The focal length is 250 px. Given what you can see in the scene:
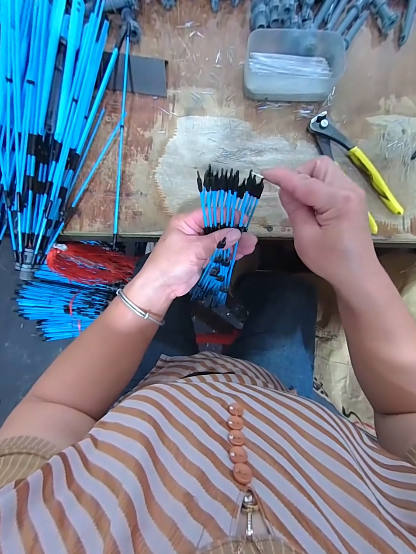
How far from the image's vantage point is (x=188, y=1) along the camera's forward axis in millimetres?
338

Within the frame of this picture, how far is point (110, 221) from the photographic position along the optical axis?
12.15 inches

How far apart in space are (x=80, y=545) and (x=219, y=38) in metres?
0.514

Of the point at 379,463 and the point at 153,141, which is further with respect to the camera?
the point at 153,141

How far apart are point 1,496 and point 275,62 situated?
19.64 inches

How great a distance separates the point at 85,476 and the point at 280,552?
12.4 cm

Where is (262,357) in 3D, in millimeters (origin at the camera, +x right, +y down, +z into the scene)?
(101, 149, 454)

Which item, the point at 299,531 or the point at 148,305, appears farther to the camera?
the point at 148,305

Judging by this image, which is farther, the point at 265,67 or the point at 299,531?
the point at 265,67

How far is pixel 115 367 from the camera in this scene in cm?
26.7

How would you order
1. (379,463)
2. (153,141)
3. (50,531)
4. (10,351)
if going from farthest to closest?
(10,351)
(153,141)
(379,463)
(50,531)

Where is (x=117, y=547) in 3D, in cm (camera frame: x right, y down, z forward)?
(-4.3, 12.9, 11.6)

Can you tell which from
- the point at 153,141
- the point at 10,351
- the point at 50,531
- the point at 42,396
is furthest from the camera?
the point at 10,351

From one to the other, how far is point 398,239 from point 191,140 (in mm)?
305

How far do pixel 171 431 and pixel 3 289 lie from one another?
1204mm

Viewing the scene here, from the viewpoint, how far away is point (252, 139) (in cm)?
32.6

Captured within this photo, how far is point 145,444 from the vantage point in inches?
6.48

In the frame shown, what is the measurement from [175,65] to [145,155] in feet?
0.437

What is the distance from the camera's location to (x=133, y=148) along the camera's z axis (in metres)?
0.317

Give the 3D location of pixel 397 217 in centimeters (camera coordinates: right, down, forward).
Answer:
(25.1, -7.9, 32.4)

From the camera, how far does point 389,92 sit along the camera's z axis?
0.344 meters

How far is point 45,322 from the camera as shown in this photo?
91.3cm

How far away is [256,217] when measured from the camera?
0.318 meters
